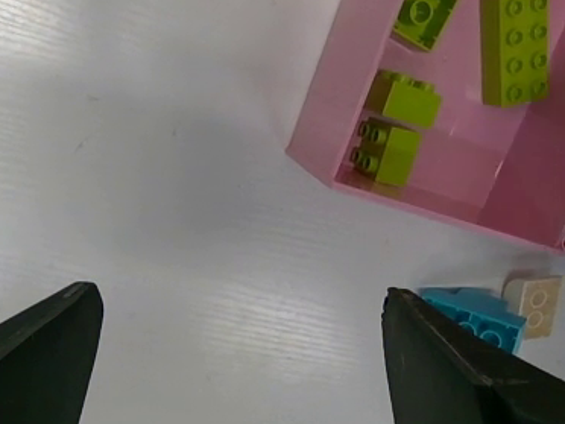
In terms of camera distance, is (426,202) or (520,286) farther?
(520,286)

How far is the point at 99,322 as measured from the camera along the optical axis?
15.0 centimetres

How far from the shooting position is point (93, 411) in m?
0.364

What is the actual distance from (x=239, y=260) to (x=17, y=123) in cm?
14.6

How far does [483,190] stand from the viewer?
397 mm

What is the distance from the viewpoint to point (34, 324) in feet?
0.361

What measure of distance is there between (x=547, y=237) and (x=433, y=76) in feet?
0.376

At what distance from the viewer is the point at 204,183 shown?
0.342m

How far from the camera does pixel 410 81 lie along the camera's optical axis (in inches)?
13.05

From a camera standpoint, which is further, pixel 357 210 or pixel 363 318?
pixel 363 318

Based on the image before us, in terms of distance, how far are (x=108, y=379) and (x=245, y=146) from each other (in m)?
0.165

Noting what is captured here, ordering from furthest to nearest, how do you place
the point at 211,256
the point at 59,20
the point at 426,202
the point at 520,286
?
1. the point at 520,286
2. the point at 211,256
3. the point at 426,202
4. the point at 59,20

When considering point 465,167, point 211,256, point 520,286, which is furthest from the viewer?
point 520,286

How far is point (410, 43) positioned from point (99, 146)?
18.2cm

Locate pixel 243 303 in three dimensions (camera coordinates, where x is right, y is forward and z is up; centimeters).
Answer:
(-2.4, 37.2, -5.7)

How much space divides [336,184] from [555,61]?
188mm

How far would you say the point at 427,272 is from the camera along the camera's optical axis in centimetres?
40.7

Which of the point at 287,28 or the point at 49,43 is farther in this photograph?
the point at 287,28

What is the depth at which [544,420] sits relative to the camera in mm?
67

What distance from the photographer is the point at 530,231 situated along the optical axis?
1.172ft

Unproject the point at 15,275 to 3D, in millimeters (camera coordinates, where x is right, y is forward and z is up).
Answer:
(-149, 325, -36)

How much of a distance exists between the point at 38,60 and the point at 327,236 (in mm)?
193

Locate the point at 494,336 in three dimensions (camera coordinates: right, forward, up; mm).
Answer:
(134, 380, -79)
